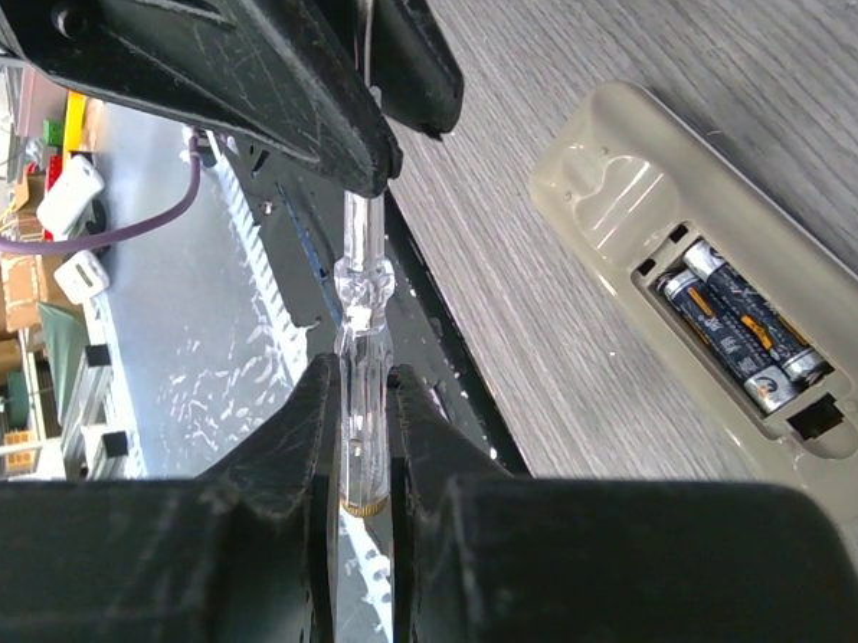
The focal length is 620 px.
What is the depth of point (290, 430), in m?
0.095
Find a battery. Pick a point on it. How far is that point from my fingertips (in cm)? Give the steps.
Where the fingertips would meet: at (367, 370), depth ≈ 14.9 cm
Battery: at (743, 356), depth ≈ 15.7 cm
Ahead = object depth − fingertip depth = 15.7 − 14.9 = 0.8 cm
Right of the fingertips ≈ 9.5 cm
Down from the fingertips ≈ -0.3 cm
Total distance = √(ahead² + right² + down²) = √(0.8² + 9.5² + (-0.3)²) = 9.5 cm
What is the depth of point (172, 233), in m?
0.546
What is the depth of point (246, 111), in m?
0.116
